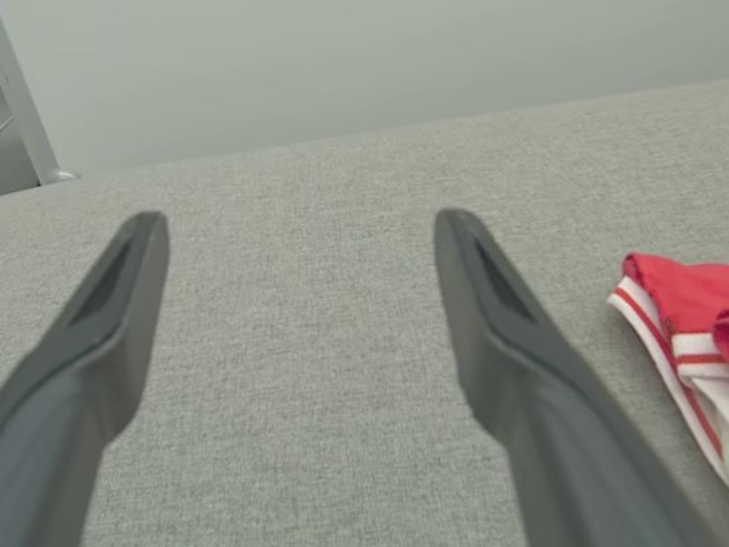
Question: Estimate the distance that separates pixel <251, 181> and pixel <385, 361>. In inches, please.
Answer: Around 7.2 inches.

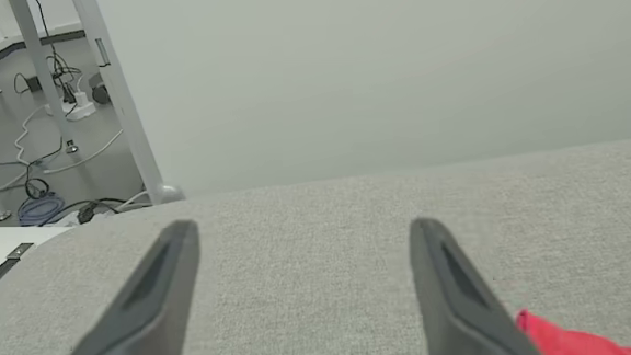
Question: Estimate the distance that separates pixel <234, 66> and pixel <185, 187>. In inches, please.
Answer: Around 8.0 inches.

